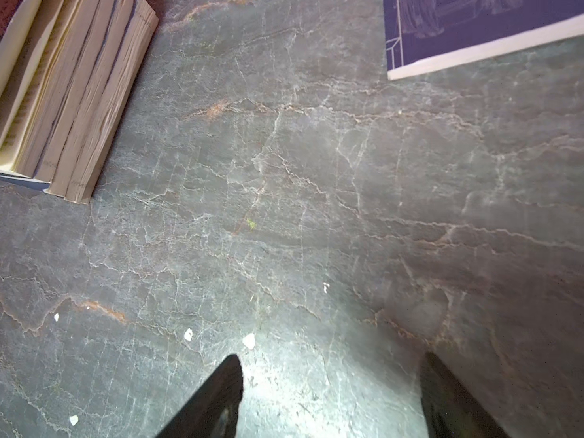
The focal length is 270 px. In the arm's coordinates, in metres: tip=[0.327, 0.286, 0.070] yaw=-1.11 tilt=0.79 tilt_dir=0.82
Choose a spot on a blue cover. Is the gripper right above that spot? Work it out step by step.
Blue cover: at (450, 18)
Spot straight below the gripper: (364, 348)
Offset right in the image ≈ 0.061 m
Offset up in the image ≈ 0.176 m
Image right, in the arm's axes = (cos(yaw), sin(yaw)) = (cos(-1.11), sin(-1.11)) = (0.445, -0.896)
Image up, in the arm's axes = (-sin(yaw), cos(yaw)) = (0.896, 0.445)
Move = offset right × image right + offset up × image up = 0.061 × (0.445, -0.896) + 0.176 × (0.896, 0.445) = (0.185, 0.024) m
New position = tip + move = (0.327, 0.286) + (0.185, 0.024) = (0.512, 0.310) m
Length of the move = √(0.185² + 0.024²) = 0.187 m
Lined up (within 0.02 m)? 0.187 ≥ 0.02, so no
